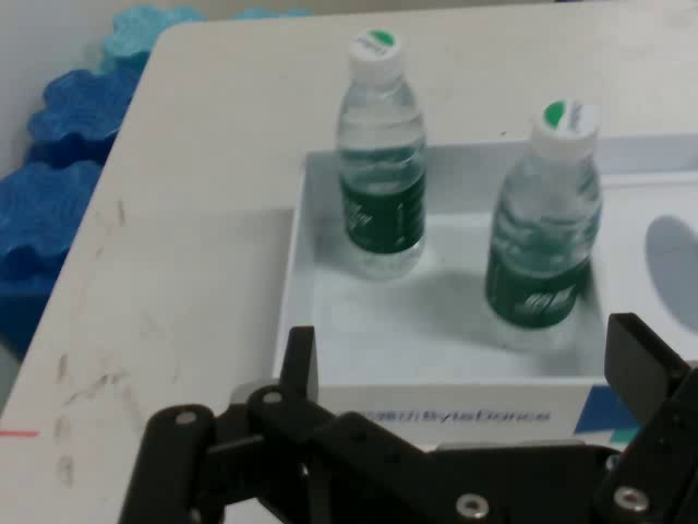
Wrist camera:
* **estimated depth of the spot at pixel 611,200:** 17.2 inches
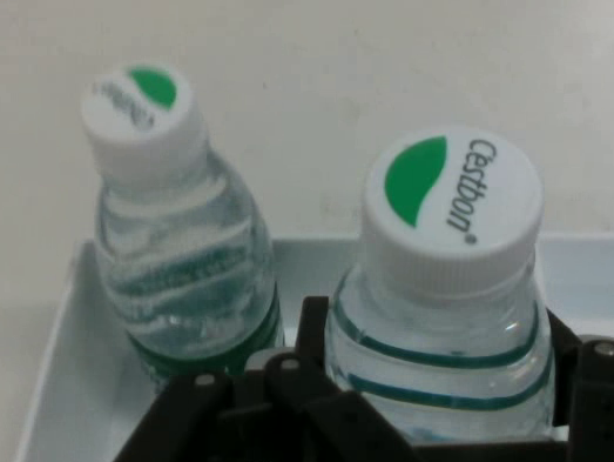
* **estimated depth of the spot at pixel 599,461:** 4.1 inches
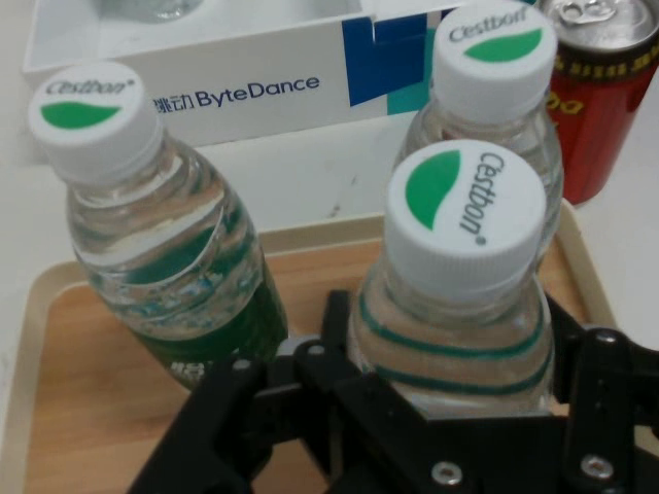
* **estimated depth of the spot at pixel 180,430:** 4.6 inches
